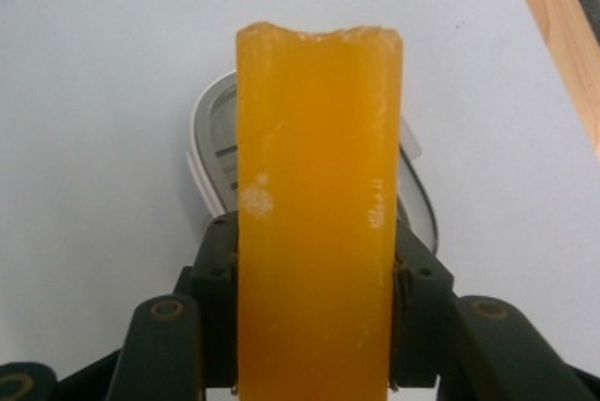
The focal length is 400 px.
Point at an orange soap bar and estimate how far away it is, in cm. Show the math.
Position in the image: (316, 78)
Edge pixels: (239, 233), (394, 233)
Apparent span = 394 − 239 = 155 px
True span ≈ 2.9 cm
Depth = focal length × true span / apparent span = 400 × 2.9 / 155 = 7.5 cm
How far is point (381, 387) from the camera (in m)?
0.078
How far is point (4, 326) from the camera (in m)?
0.202
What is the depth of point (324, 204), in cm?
7.3
